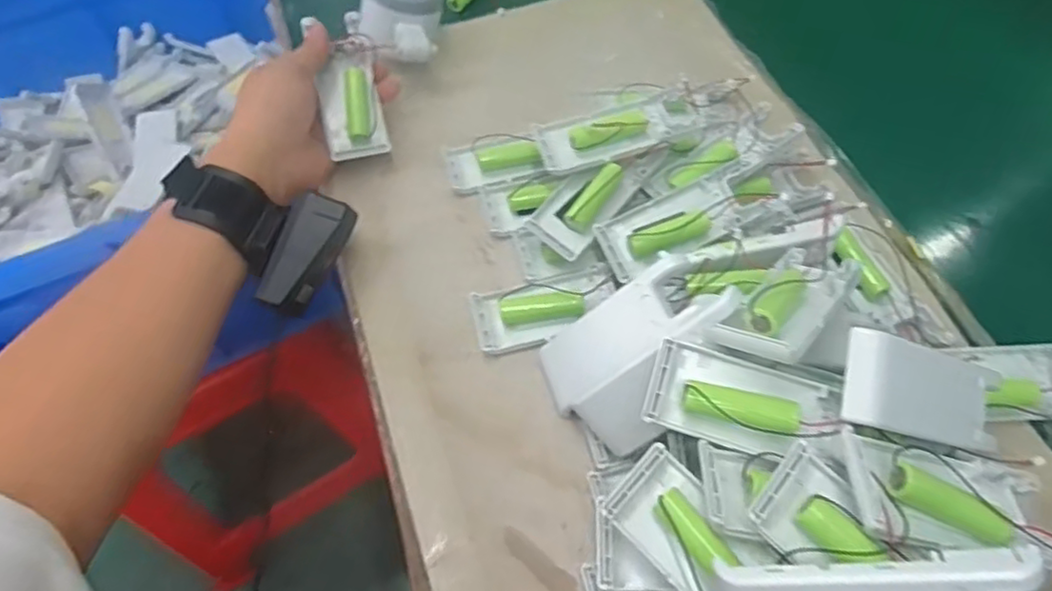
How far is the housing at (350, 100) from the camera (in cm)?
44.8
